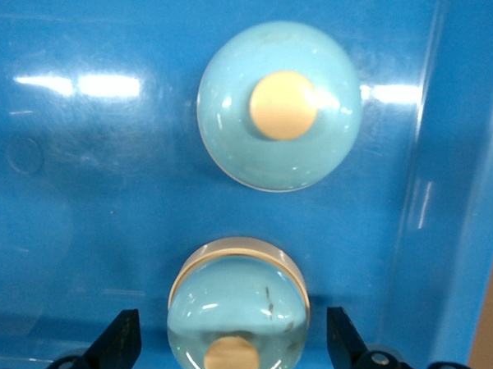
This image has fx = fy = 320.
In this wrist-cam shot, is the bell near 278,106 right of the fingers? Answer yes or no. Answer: yes
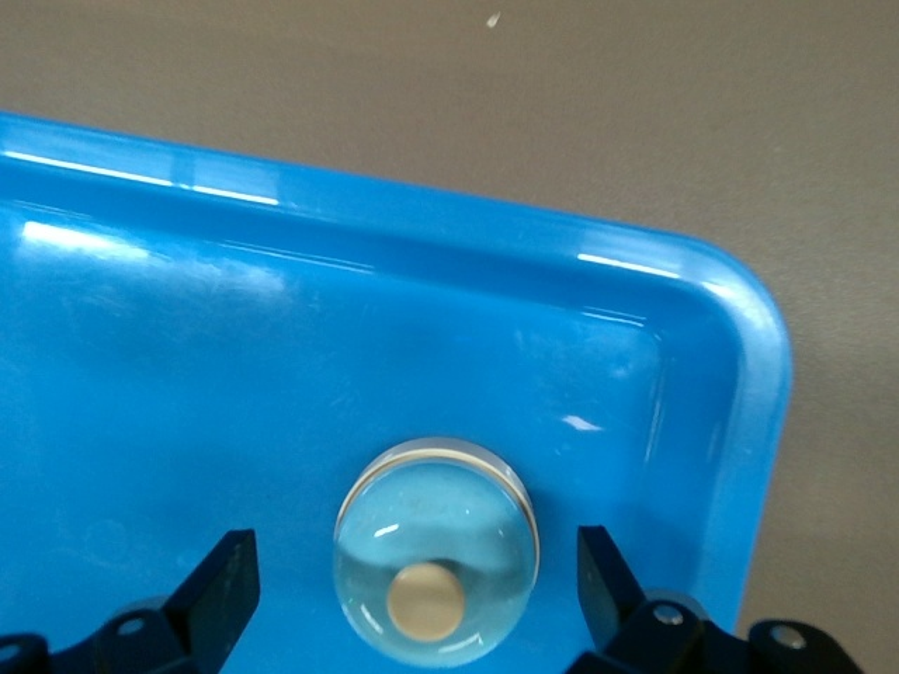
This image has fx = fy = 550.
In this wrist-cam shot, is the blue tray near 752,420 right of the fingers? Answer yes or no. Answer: yes
